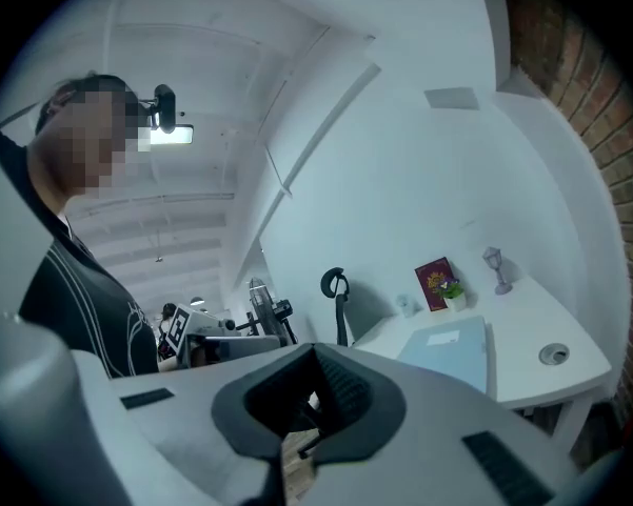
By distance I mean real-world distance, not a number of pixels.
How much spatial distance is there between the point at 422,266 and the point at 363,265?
37.4 centimetres

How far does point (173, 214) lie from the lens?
2605 millimetres

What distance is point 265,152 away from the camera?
64.61 inches

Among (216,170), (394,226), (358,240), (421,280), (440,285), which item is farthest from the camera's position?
(216,170)

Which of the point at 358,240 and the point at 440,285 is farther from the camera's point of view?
the point at 358,240

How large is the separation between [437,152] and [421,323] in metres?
0.788

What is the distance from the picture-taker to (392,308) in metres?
0.850

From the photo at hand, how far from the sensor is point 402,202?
0.743 m

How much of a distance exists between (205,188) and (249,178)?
39.71 inches

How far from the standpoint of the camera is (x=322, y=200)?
3.850 ft

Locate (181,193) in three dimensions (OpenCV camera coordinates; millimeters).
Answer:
(-2241, -1029, 2109)

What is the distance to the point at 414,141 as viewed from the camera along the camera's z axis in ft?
2.075

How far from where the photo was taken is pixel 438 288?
0.538 m

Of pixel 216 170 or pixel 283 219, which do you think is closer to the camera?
pixel 283 219

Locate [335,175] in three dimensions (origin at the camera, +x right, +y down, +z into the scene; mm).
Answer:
(131, -546, 1049)

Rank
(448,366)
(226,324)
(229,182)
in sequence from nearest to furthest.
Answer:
(226,324), (448,366), (229,182)

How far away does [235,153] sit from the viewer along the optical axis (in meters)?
2.099

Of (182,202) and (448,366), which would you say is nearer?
(448,366)

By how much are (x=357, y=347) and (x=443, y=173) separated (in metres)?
0.893

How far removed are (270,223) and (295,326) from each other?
1.299 m

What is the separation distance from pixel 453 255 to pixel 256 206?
2114 millimetres

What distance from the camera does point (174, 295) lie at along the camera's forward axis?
375.6cm

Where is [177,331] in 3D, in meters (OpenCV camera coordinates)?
(-0.200, 0.111, 0.168)
